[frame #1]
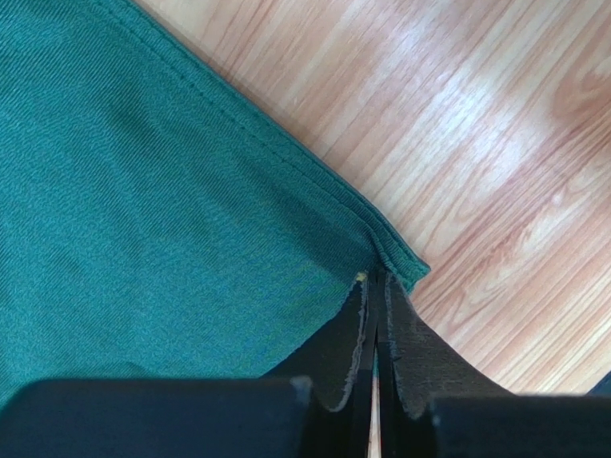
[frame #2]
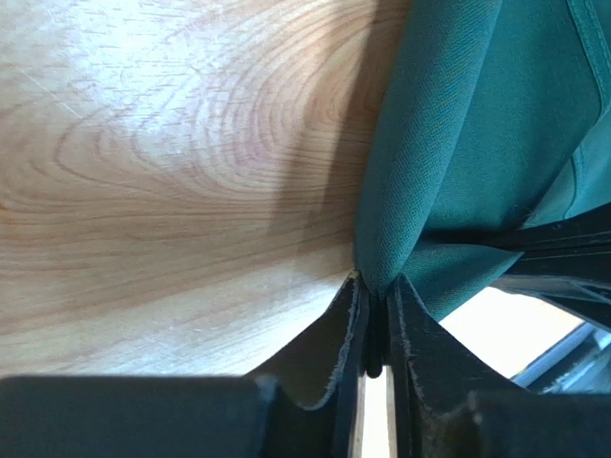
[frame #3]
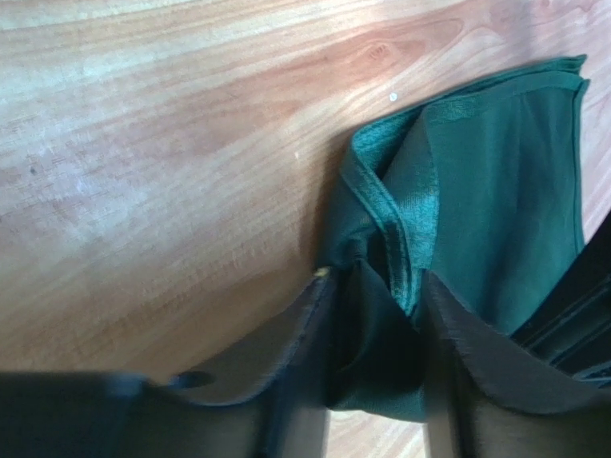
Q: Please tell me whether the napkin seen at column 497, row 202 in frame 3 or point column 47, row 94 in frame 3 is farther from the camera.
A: the napkin seen at column 497, row 202 in frame 3
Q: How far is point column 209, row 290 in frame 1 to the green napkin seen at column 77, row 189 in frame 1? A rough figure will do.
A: ~4 cm
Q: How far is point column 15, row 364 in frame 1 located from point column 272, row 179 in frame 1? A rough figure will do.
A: ~10 cm
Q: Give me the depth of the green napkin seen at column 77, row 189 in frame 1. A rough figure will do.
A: ~15 cm
